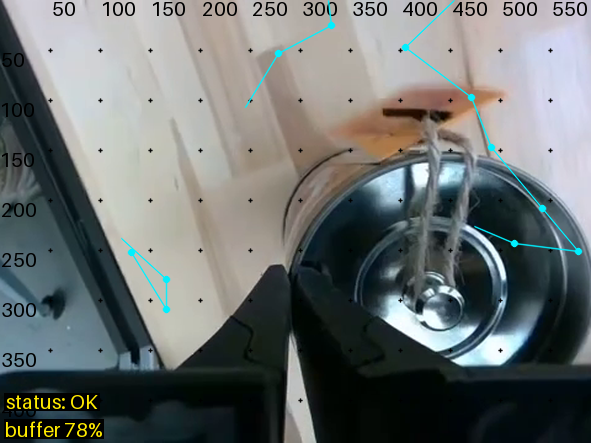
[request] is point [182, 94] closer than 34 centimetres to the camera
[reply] yep
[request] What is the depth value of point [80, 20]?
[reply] ~18.8 centimetres
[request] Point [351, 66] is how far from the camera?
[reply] ~20.2 centimetres
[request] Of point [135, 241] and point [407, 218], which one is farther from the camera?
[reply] point [135, 241]
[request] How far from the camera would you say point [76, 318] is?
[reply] ~104.2 centimetres
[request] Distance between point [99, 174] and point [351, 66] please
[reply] ~14.1 centimetres
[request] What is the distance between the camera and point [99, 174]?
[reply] ~20.5 centimetres
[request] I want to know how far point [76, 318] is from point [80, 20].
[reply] ~105.1 centimetres
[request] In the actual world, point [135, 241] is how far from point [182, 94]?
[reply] ~8.3 centimetres
